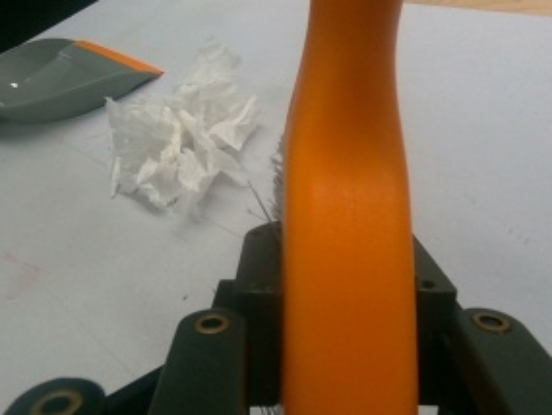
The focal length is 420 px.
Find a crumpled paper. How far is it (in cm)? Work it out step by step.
Position in the image: (177, 132)
Opposite edges: (111, 179), (257, 98)
Span in the image = sqrt((257 - 111)^2 + (179 - 98)^2) = 167 px
True span ≈ 11.9 cm
Depth = focal length * true span / span in the image = 420 * 11.9 / 167 = 29.9 cm
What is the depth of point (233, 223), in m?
0.256
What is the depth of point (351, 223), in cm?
7.2
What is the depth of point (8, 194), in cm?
32.5
